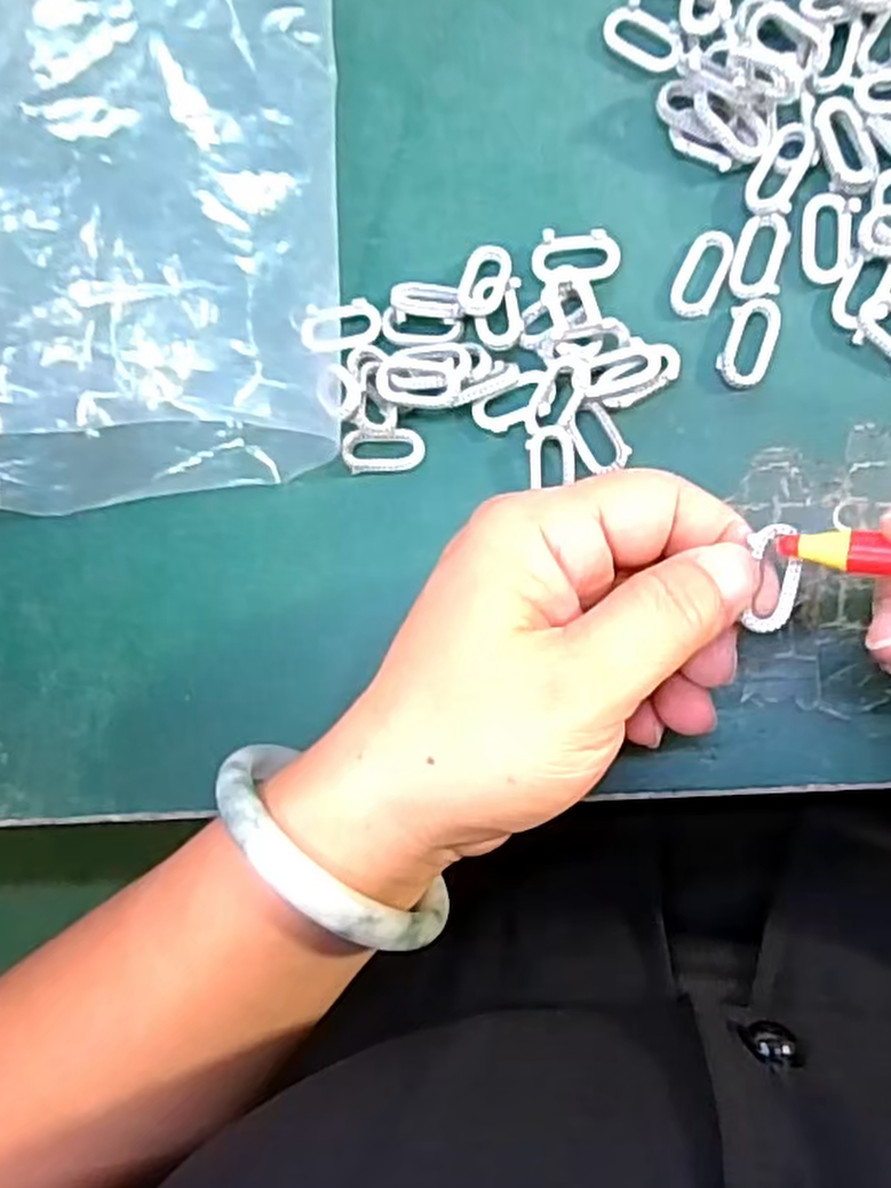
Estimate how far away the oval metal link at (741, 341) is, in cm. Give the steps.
Endpoints: (763, 298), (734, 389)
Real size ≈ 2.7 cm
Size in the image = sqrt((763 - 734)^2 + (389 - 298)^2) = 96 px
Focal length ≈ 860 px
Depth = focal length * real size / size in the image = 860 * 2.7 / 96 = 24.2 cm
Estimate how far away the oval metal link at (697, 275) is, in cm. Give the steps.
Endpoints: (719, 231), (683, 318)
Real size ≈ 2.7 cm
Size in the image = sqrt((719 - 683)^2 + (318 - 231)^2) = 94 px
Depth = focal length * real size / size in the image = 860 * 2.7 / 94 = 24.7 cm
